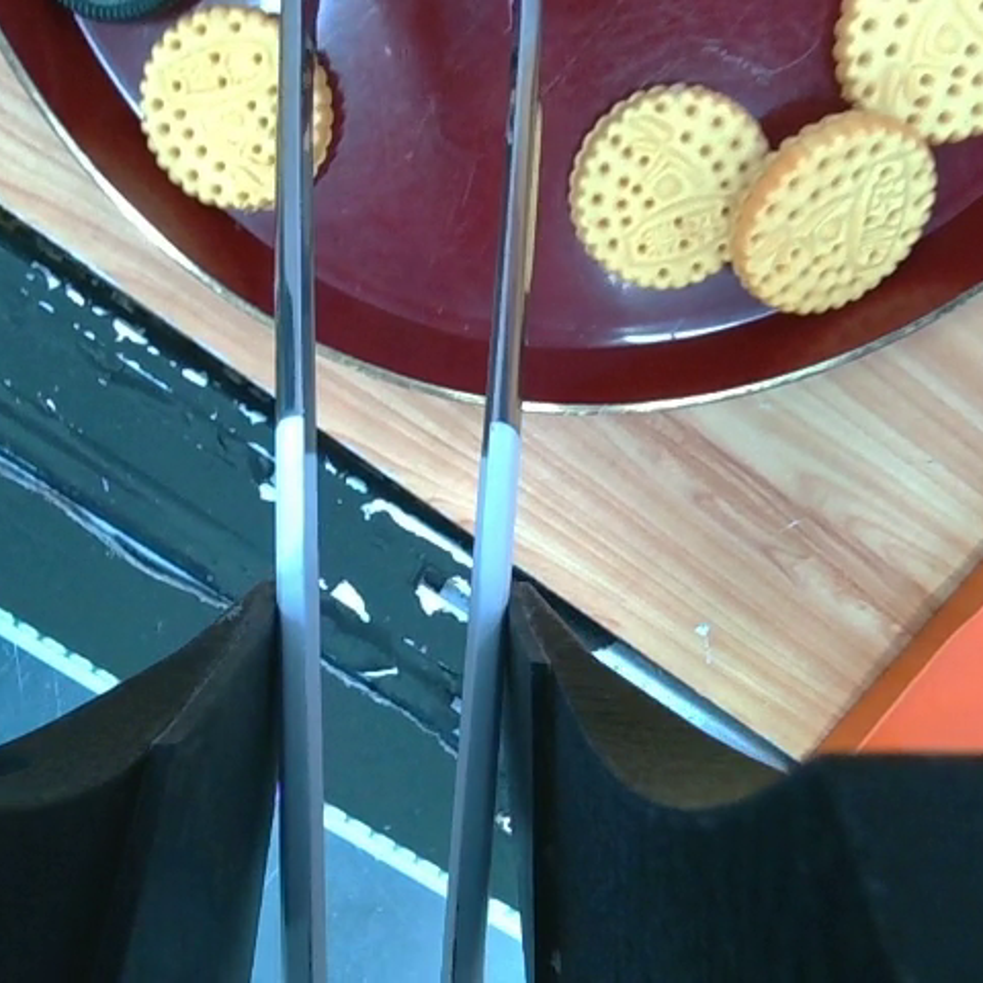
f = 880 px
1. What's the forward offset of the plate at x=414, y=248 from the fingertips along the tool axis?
12.1 cm.
